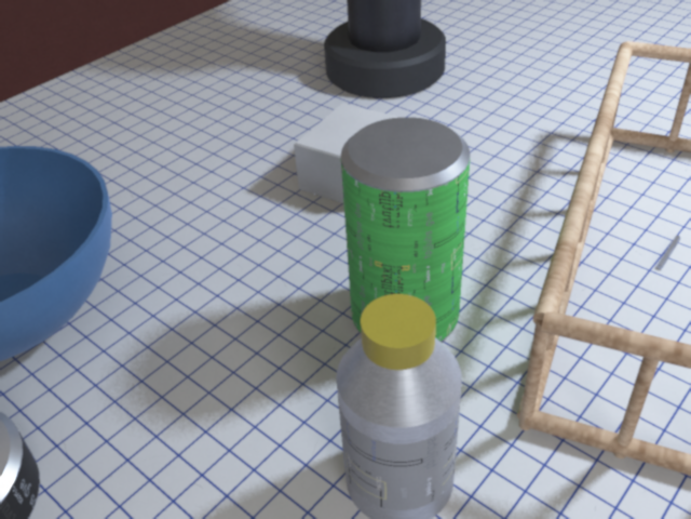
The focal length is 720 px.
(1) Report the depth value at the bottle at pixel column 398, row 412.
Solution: 291 mm
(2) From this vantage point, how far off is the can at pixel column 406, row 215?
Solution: 356 mm
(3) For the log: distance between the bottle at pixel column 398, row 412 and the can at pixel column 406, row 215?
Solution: 105 mm
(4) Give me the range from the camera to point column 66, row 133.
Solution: 639 mm
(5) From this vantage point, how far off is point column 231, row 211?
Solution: 539 mm
